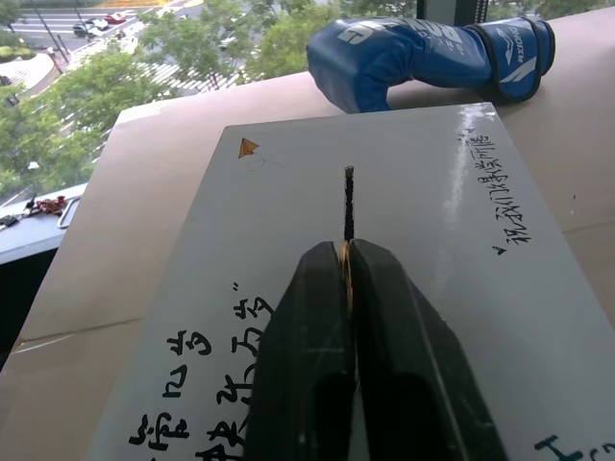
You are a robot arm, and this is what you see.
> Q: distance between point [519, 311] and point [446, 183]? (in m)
About 0.053 m, straight-line.
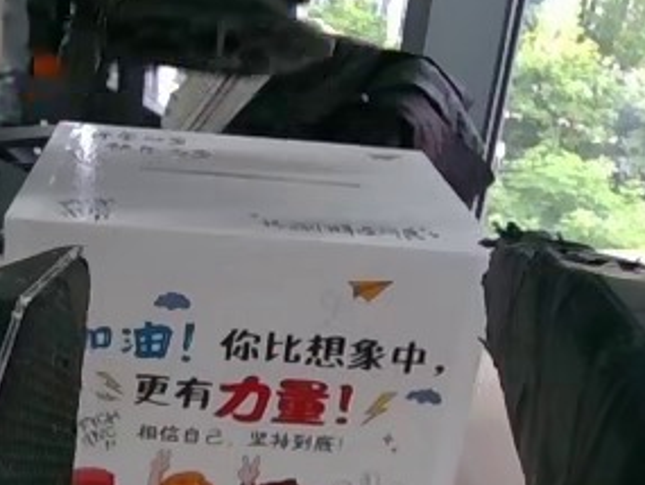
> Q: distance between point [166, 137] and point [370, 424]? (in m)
About 0.149 m, straight-line.
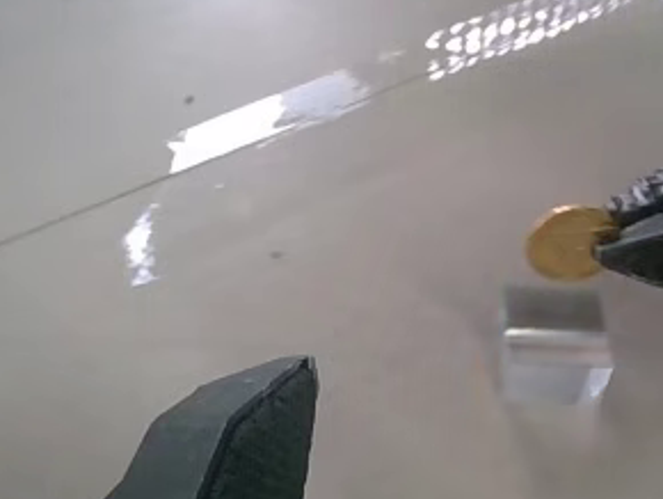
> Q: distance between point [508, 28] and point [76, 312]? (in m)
About 0.207 m, straight-line.
